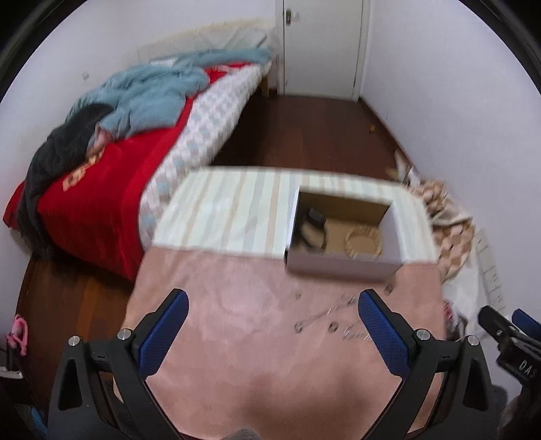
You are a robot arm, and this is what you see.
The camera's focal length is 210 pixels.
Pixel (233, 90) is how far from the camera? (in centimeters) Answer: It's roughly 84 cm from the lens.
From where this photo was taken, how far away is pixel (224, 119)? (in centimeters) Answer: Somewhere near 67 cm.
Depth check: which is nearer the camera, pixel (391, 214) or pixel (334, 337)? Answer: Pixel (334, 337) is closest.
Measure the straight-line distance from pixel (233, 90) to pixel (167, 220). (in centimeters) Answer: I get 79 cm.
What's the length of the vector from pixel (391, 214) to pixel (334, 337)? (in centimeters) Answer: About 23 cm apart.
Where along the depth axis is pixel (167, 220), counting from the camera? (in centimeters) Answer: Close to 40 cm.
